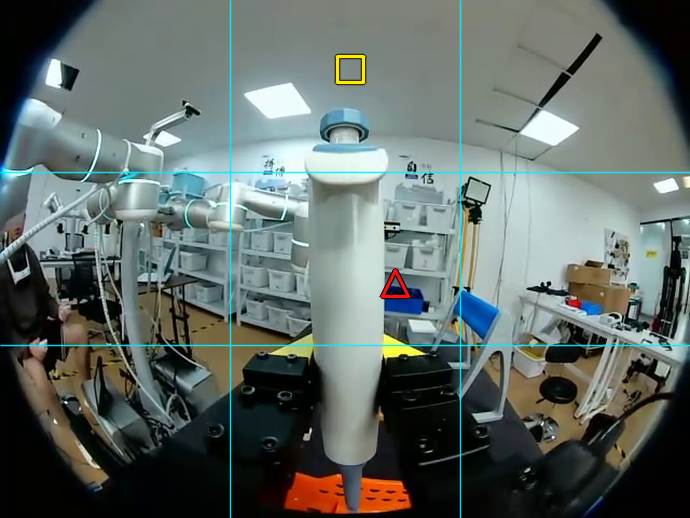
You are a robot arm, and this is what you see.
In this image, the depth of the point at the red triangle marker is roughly 2.67 m.
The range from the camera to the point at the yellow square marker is 1.51 m.
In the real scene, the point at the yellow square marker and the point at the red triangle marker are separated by 2.34 m, point to point.
